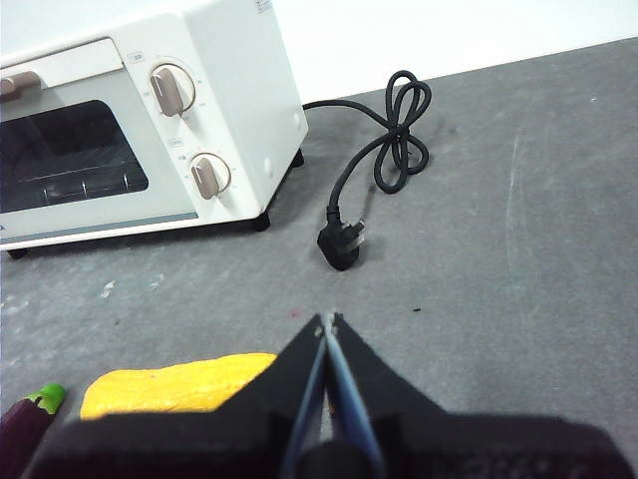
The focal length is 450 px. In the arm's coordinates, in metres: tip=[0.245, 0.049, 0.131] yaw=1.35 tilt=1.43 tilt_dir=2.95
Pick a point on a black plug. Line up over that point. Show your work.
Black plug: pixel (340, 239)
Spot straight below the gripper: below the picture
Error right in the picture ≈ -0.007 m
Error up in the picture ≈ 0.198 m
Picture right, in the arm's axes = (cos(yaw), sin(yaw)) = (cos(1.35), sin(1.35)) = (0.219, 0.976)
Picture up, in the arm's axes = (-sin(yaw), cos(yaw)) = (-0.976, 0.219)
Move = error right * picture right + error up * picture up = -0.007 * (0.219, 0.976) + 0.198 * (-0.976, 0.219) = (-0.195, 0.037) m
New position = tip + move = (0.245, 0.049) + (-0.195, 0.037) = (0.050, 0.086) m
Length of the move = sqrt((-0.195)^2 + 0.037^2) = 0.198 m
Lined up before the move (within 0.02 m)? 0.198 >= 0.02, so no
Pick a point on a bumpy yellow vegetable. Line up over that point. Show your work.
Bumpy yellow vegetable: pixel (200, 384)
Spot straight below the gripper: below the picture
Error right in the picture ≈ -0.088 m
Error up in the picture ≈ 0.072 m
Picture right, in the arm's axes = (cos(yaw), sin(yaw)) = (cos(1.35), sin(1.35)) = (0.219, 0.976)
Picture up, in the arm's axes = (-sin(yaw), cos(yaw)) = (-0.976, 0.219)
Move = error right * picture right + error up * picture up = -0.088 * (0.219, 0.976) + 0.072 * (-0.976, 0.219) = (-0.090, -0.070) m
New position = tip + move = (0.245, 0.049) + (-0.090, -0.070) = (0.155, -0.021) m
Length of the move = sqrt((-0.090)^2 + (-0.070)^2) = 0.114 m
Lined up before the move (within 0.02 m)? 0.114 >= 0.02, so no
